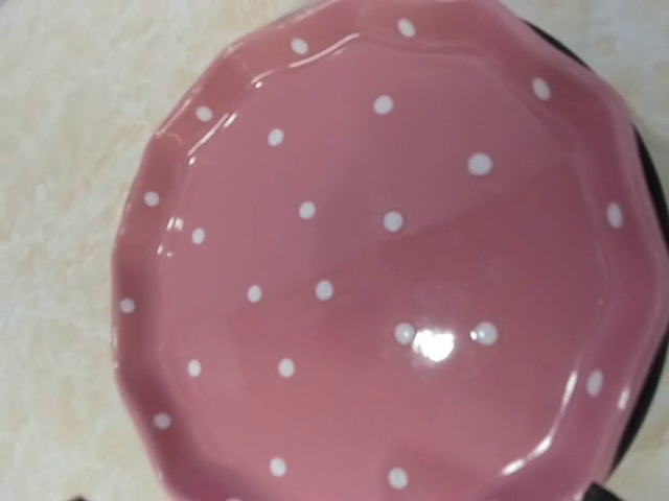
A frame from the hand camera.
Need depth of the spot at x=388, y=388 from the camera. Measure in mm.
=> The camera sees the spot at x=388, y=388 at a depth of 158 mm.
Distance of the spot at x=433, y=260 from the lens (mm)?
=> The distance from the camera to the spot at x=433, y=260 is 157 mm.
What distance separates the spot at x=425, y=126 from the camera (mm)?
=> From the lens, the spot at x=425, y=126 is about 165 mm away.
Which is the more distant of the spot at x=431, y=467 and the spot at x=330, y=49?
=> Depth comparison of the spot at x=431, y=467 and the spot at x=330, y=49: the farther is the spot at x=330, y=49.
